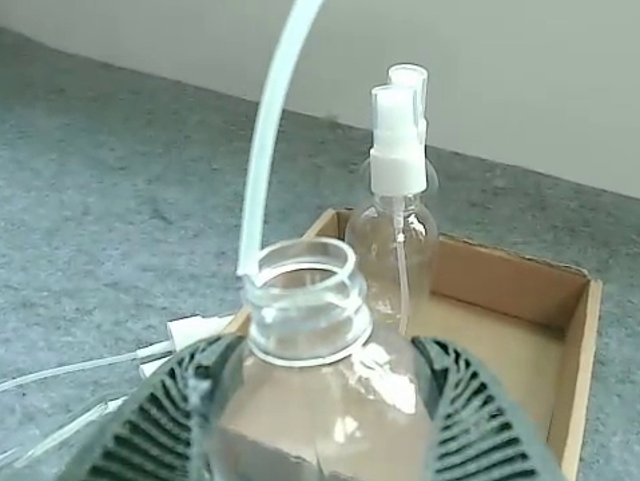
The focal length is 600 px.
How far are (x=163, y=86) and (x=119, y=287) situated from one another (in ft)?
0.975

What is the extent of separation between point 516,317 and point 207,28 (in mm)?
392

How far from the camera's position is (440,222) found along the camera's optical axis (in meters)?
0.417

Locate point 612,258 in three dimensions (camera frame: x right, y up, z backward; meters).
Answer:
(0.191, -0.012, -0.387)

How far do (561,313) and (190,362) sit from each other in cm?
26.4

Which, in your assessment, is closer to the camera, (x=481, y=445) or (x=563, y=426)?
(x=481, y=445)

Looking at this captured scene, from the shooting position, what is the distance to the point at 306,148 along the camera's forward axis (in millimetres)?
500

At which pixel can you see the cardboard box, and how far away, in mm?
(573, 350), 288 mm

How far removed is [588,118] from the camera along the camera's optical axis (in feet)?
1.426

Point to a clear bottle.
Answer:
(313, 421)

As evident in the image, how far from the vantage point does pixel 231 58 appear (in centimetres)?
56.5

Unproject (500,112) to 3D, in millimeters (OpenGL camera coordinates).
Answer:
(142, 100, -466)

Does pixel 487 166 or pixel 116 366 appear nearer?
pixel 116 366

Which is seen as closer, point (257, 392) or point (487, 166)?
point (257, 392)

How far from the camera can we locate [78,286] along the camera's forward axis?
360 millimetres

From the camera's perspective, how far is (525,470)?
0.277ft

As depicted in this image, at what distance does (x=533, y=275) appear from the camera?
319 mm

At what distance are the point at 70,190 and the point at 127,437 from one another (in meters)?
0.390

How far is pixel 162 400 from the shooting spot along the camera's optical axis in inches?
3.90
